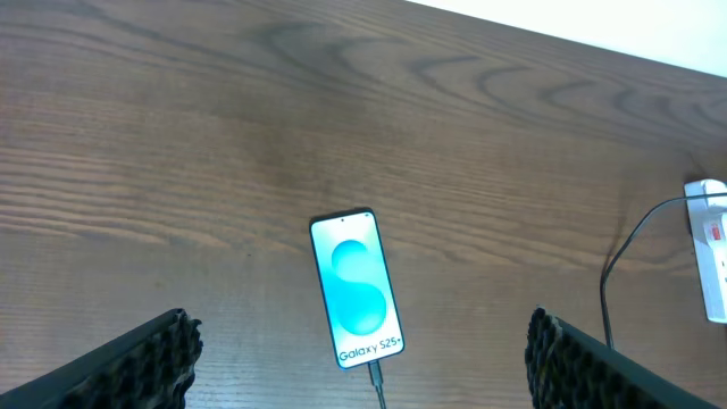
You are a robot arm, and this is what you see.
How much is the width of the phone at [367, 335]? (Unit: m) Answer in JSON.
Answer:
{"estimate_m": 0.073}
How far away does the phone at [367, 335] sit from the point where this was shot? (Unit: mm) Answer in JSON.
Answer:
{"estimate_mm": 389}
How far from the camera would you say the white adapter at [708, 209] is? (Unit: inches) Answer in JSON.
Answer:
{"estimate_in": 20.7}
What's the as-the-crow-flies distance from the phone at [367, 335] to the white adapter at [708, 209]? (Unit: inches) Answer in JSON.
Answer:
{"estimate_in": 20.8}
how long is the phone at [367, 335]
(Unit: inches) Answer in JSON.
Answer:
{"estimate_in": 6.3}
